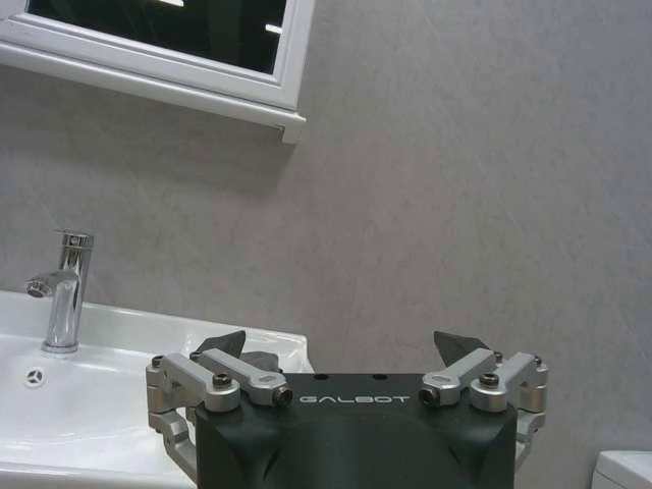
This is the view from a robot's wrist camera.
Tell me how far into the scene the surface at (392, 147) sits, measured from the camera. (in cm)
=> 80.8 centimetres
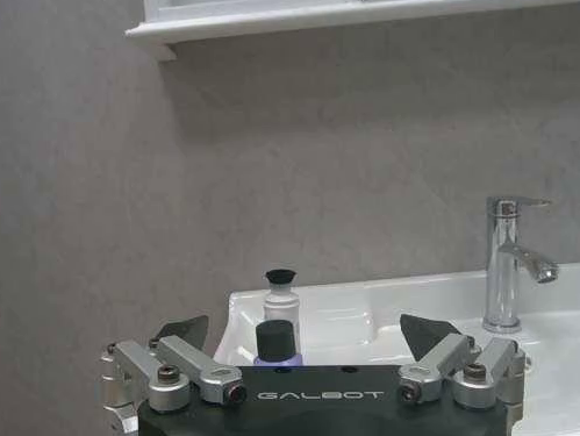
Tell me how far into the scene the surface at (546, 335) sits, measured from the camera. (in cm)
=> 62.7 centimetres
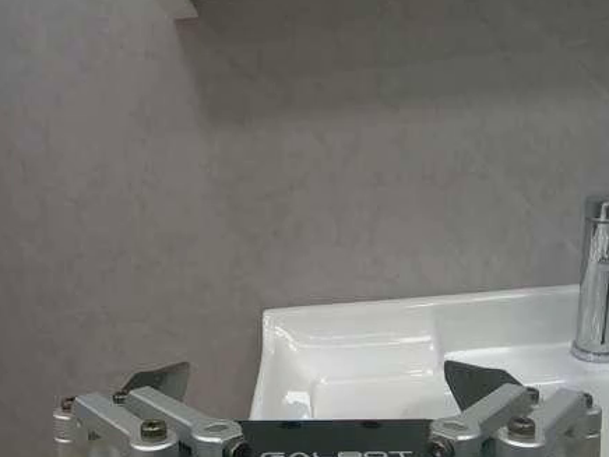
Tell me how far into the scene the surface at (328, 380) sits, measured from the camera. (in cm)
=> 63.6 centimetres
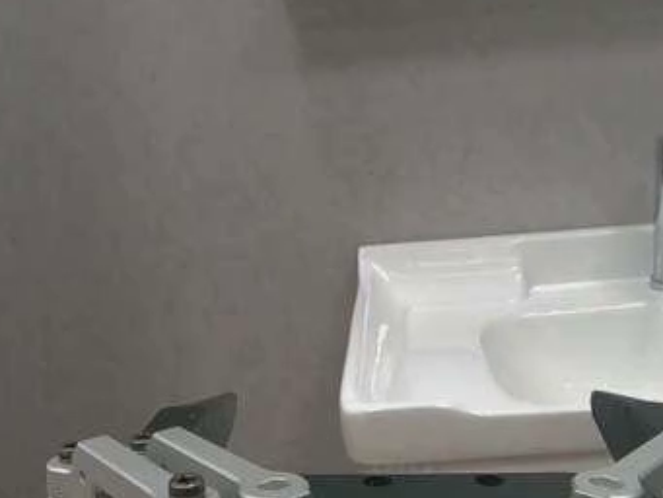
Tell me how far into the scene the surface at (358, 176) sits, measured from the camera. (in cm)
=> 101.0 centimetres
